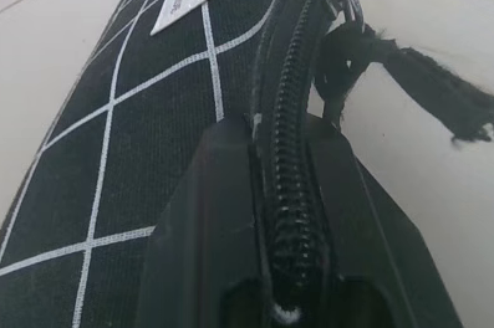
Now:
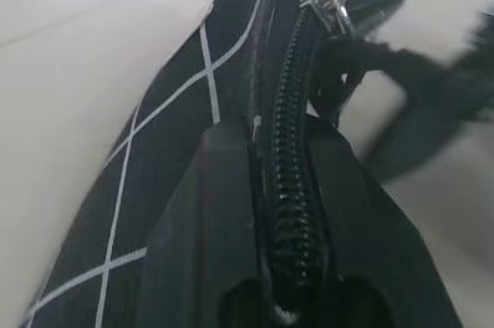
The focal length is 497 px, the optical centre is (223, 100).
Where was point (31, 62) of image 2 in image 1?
[44, 16]
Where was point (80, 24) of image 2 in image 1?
out of view
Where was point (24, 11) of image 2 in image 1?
out of view
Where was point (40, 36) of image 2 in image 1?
out of view
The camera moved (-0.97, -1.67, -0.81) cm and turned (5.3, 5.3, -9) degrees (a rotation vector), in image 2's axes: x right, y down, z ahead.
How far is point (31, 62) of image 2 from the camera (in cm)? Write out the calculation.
Match in image 1: (44, 16)
Lens distortion: small
Without the rotation = (44, 16) rotated by (-5.3, -5.3, 9) degrees = (6, 29)
Parallax in y = 29 − 62 = -33 px
Pixels from centre = 29 − 100 = -71 px
Depth = (focal length × move down − pixels from centre × move ahead) / parallax = (497 × (-1.67) − (-71) × (-0.81)) / (-33) = (-829.99 − 57.51) / (-33) = -887.5 / (-33) = 26.9 cm
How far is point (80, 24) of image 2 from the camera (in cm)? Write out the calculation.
Match in image 1: out of view, so can't triangulate
Depth by eye ≈ 29.7 cm
